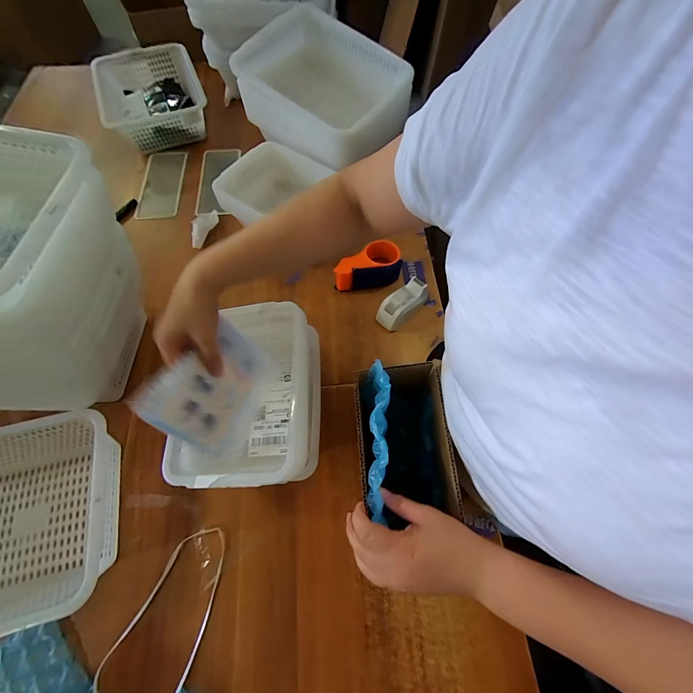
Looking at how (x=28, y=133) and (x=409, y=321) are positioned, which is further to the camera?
(x=409, y=321)

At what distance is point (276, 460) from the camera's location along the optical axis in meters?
0.471

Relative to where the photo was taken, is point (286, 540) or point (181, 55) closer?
point (286, 540)

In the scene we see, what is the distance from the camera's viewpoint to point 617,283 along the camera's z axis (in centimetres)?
15.5

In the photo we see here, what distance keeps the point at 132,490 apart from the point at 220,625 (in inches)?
9.99

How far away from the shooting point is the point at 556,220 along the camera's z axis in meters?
0.181

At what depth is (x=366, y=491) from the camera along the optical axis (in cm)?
35.0

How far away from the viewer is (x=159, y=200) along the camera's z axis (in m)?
0.811

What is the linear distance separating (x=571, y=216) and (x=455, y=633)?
56.2 centimetres

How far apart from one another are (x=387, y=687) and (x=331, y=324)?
0.573m

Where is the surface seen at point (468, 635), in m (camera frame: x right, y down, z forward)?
(0.175, 0.417, 0.446)

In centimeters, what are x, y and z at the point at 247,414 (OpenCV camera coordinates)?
(-16.2, 11.1, 50.5)

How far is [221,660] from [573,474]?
1.766 feet

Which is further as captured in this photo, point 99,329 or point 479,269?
point 99,329

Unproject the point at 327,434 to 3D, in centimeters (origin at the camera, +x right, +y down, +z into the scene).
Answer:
(-3.5, 16.0, 56.2)

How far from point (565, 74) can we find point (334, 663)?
2.136 feet

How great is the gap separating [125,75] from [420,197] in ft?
3.966

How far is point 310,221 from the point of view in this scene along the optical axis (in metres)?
0.346

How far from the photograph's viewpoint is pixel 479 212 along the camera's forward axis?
231mm

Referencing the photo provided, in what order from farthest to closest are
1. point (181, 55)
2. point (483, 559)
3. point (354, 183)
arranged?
point (181, 55), point (354, 183), point (483, 559)

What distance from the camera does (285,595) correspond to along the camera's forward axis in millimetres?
460

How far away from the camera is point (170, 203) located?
2.704 feet

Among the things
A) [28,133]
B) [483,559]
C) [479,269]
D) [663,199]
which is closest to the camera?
[663,199]
